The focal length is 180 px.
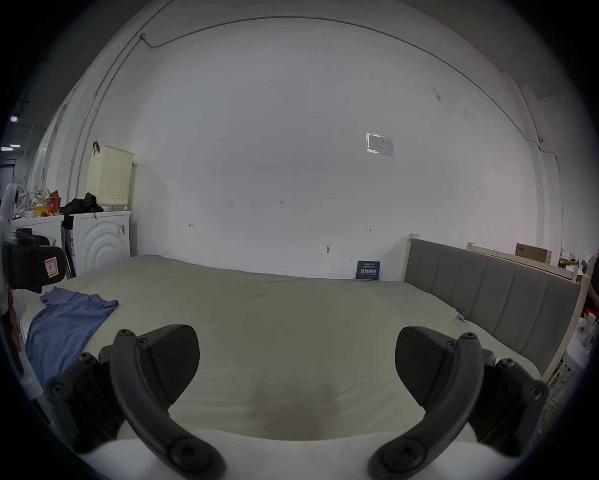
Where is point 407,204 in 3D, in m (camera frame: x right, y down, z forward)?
(0.793, -0.262, 1.138)

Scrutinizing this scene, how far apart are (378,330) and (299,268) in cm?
70.6

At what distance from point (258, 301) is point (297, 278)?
1.346 ft

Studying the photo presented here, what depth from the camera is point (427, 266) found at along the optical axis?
0.86 metres

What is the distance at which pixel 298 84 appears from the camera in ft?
3.25

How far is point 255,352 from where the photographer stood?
40.6 cm

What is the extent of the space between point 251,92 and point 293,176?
0.76 metres

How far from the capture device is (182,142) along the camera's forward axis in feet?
3.38

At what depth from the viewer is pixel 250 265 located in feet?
3.79

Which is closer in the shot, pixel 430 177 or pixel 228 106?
pixel 228 106

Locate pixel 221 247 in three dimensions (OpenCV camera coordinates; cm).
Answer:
(-53.0, 4.7, 113.7)

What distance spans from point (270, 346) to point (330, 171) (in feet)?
3.42

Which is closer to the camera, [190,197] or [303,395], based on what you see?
[303,395]

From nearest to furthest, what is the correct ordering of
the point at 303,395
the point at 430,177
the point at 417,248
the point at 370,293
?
the point at 303,395, the point at 370,293, the point at 417,248, the point at 430,177

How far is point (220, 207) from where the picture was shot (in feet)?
3.63

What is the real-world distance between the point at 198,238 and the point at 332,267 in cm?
95.8

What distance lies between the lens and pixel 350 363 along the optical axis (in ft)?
1.25

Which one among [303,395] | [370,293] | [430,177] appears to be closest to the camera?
[303,395]

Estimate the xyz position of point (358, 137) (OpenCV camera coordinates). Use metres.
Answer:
(0.417, -0.718, 1.070)

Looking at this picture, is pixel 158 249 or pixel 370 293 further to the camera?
pixel 158 249

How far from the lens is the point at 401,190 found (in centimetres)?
112.4

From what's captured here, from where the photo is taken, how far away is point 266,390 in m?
0.28

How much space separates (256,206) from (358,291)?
807mm
